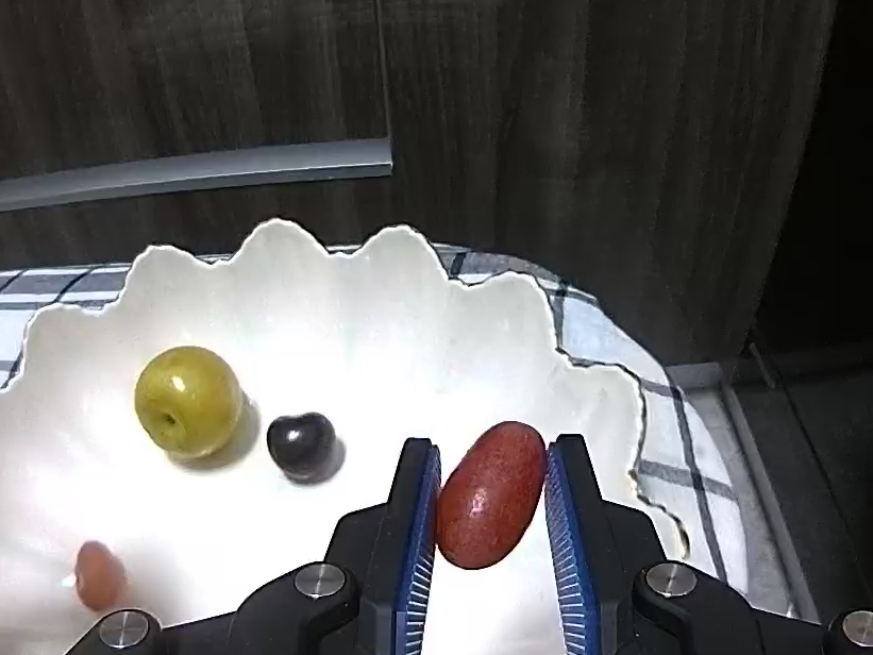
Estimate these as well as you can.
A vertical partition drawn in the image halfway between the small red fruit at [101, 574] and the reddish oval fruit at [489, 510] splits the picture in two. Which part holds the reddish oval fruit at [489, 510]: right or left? Right
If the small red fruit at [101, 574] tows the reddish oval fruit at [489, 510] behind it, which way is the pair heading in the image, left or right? Left
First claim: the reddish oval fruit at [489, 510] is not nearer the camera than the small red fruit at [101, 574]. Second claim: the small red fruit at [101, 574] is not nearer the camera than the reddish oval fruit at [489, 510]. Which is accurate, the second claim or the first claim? The second claim
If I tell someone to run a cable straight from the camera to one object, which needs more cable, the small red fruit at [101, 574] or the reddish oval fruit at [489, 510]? The small red fruit
